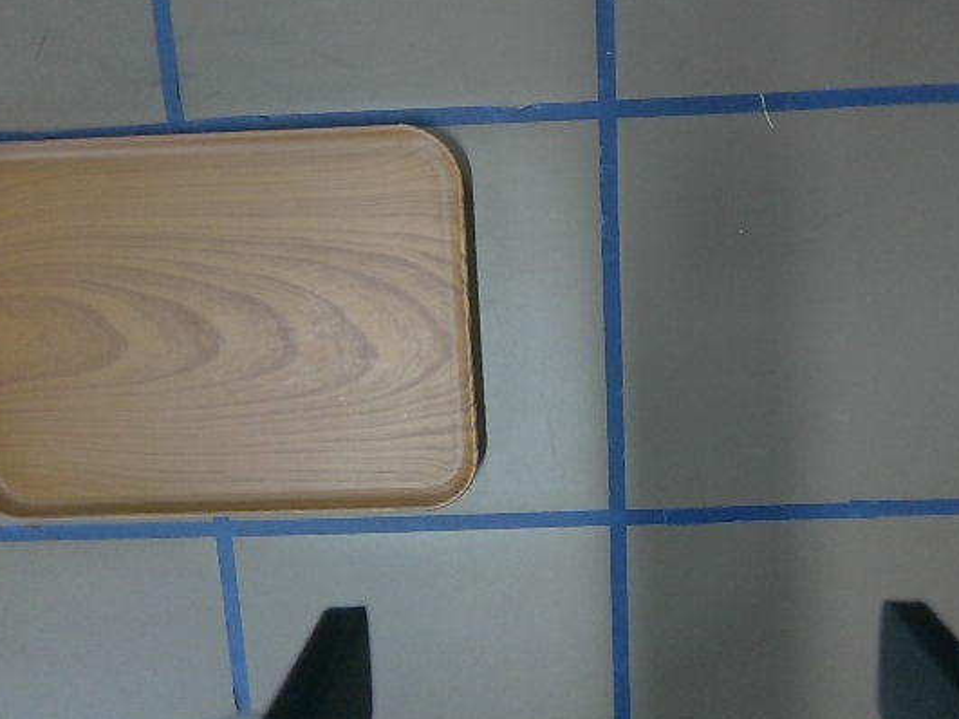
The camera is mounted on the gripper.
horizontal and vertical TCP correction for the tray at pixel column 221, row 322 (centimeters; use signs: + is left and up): +20.8, +2.3
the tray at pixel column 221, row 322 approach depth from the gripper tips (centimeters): 33.4
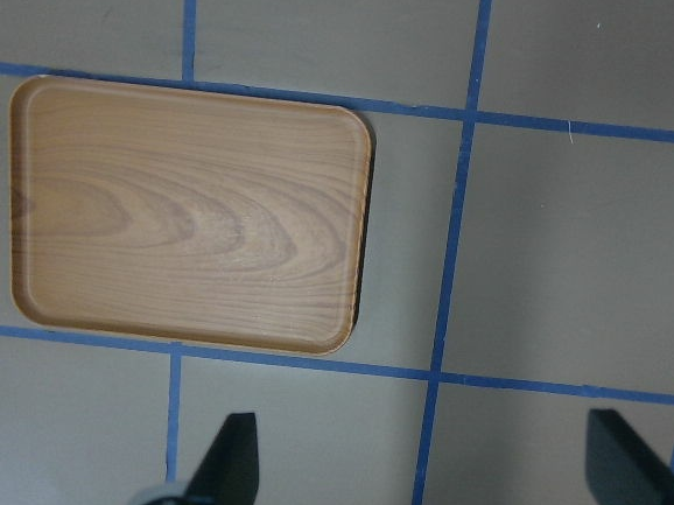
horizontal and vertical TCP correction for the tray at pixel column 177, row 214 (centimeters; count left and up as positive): +18.9, +3.8
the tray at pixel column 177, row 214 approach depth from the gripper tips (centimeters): 32.5
